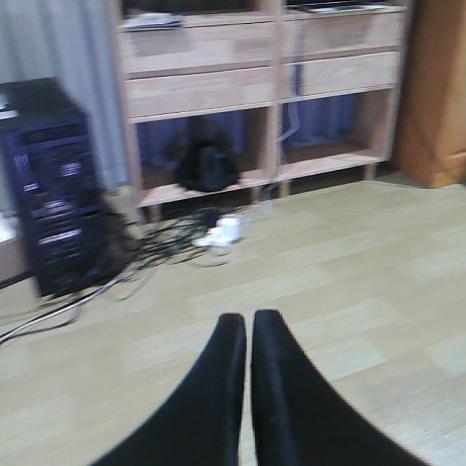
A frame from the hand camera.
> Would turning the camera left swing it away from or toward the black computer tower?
toward
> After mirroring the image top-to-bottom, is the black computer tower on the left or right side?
left
